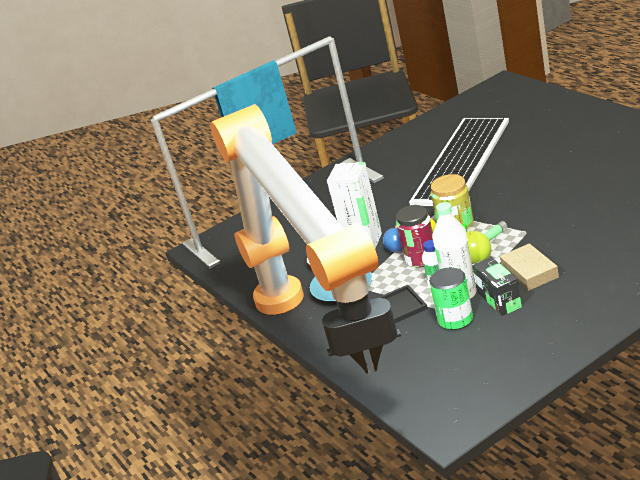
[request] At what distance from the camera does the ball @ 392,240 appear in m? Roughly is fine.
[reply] ~2.4 meters
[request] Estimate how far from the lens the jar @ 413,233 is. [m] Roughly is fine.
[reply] ~2.3 meters
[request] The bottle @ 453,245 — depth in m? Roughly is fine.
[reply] ~2.1 meters
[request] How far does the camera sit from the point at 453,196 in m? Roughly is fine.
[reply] ~2.3 meters
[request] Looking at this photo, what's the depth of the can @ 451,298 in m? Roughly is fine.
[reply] ~2.1 meters
